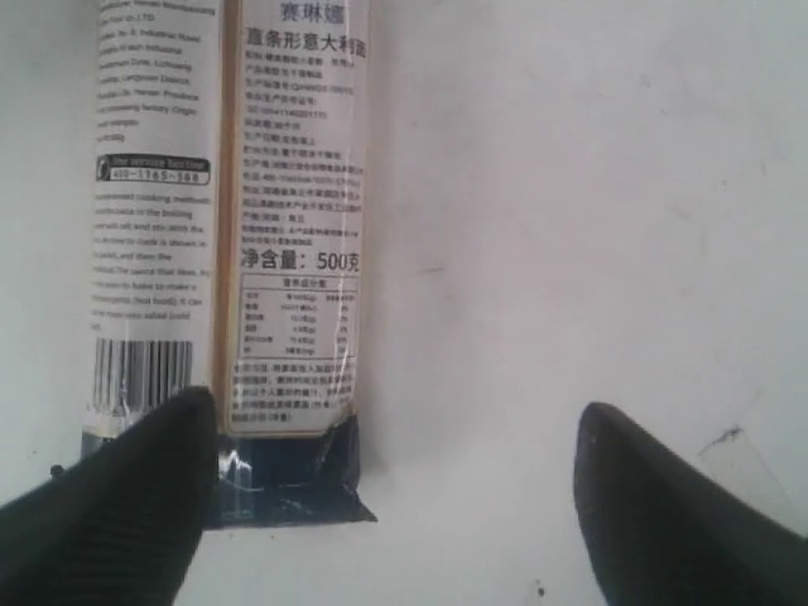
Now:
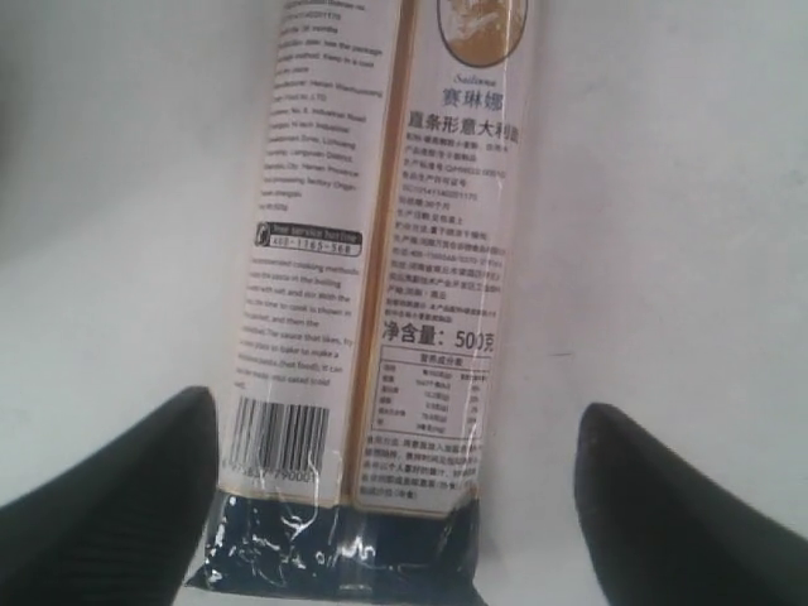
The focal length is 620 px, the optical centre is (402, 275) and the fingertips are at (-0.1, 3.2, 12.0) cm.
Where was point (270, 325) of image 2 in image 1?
[119, 262]
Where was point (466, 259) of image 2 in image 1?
[322, 180]
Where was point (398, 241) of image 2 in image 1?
[248, 166]
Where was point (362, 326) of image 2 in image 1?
[219, 255]
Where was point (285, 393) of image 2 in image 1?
[144, 330]
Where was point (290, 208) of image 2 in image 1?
[127, 137]
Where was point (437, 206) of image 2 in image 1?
[286, 127]
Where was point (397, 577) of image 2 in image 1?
[276, 498]
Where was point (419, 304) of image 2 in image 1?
[277, 229]
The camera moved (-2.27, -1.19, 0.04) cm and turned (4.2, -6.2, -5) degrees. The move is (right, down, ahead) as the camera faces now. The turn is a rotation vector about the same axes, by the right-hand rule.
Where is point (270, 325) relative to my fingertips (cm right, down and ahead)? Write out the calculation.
Match in image 1: (119, 262)
Lens distortion: small
Corrected for the turn = (119, 262) rotated by (-4.2, 6.2, 5) degrees = (197, 286)
Shift in x = 197 − 270 = -73 px
Pixels from centre = 197 − 402 = -205 px
Depth = (focal length × move right − pixels from centre × move ahead) ÷ shift = (620 × (-2.27) − (-205) × 0.04) ÷ (-73) = (-1407.4 − (-8.2)) ÷ (-73) = -1399.2 ÷ (-73) = 19.2 cm
Right of the camera = (x − centre x) × depth ÷ focal length = (270 − 402) × 19.2 ÷ 620 = -4.1 cm
Down from the camera = (y − centre y) × depth ÷ focal length = (325 − 275) × 19.2 ÷ 620 = 1.5 cm
Offset = (right, down, depth) − fingertips = (-4.1, 1.5, 19.2) − (-0.1, 3.2, 12.0) = (-4.0, -1.7, 7.2) cm
Between the fingers? no
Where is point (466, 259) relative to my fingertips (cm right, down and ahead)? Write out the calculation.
Match in image 1: (322, 180)
Lens distortion: small
Corrected for the turn = (322, 180) rotated by (-4.2, 6.2, 5) degrees = (396, 223)
Shift in x = 396 − 466 = -70 px
Pixels from centre = 396 − 402 = -6 px
Depth = (focal length × move right − pixels from centre × move ahead) ÷ shift = (620 × (-2.27) − (-6) × 0.04) ÷ (-70) = (-1407.4 − (-0.24)) ÷ (-70) = -1407.16 ÷ (-70) = 20.1 cm
Right of the camera = (x − centre x) × depth ÷ focal length = (466 − 402) × 20.1 ÷ 620 = 2.1 cm
Down from the camera = (y − centre y) × depth ÷ focal length = (259 − 275) × 20.1 ÷ 620 = -0.5 cm
Offset = (right, down, depth) − fingertips = (2.1, -0.5, 20.1) − (-0.1, 3.2, 12.0) = (2.2, -3.7, 8.1) cm
Between the fingers? no
